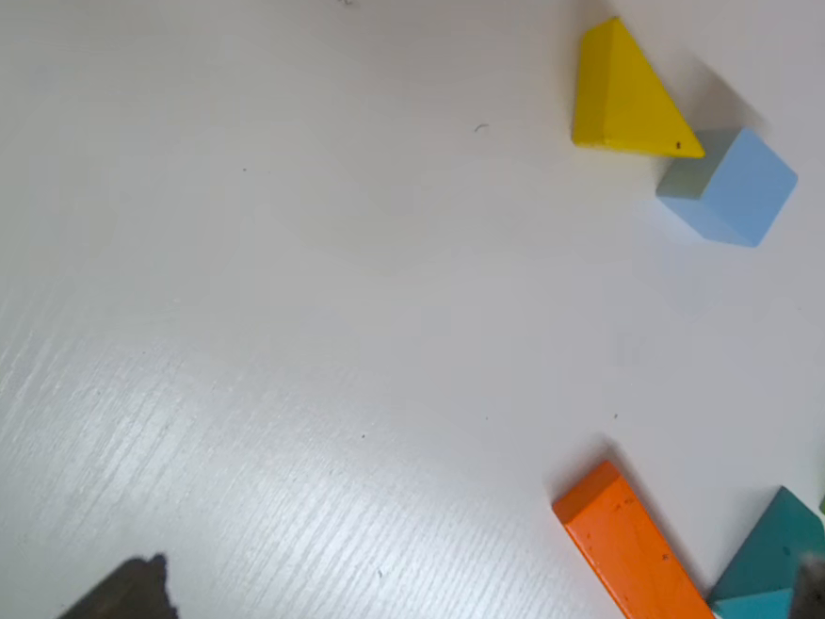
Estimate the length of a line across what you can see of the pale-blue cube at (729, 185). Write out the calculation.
Physical span ≈ 3.4 cm
Edge pixels: (697, 159), (774, 222)
Apparent span = √((774 - 697)² + (222 - 159)²) = 99 px
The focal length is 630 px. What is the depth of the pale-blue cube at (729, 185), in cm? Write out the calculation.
Distance = focal length × physical span / apparent span = 630 × 3.4 / 99 = 21.6 cm
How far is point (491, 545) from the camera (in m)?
0.243
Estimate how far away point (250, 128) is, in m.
0.207
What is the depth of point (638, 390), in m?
0.251
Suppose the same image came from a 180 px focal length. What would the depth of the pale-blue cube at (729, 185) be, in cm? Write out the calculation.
Distance = focal length × physical span / apparent span = 180 × 3.4 / 99 = 6.2 cm
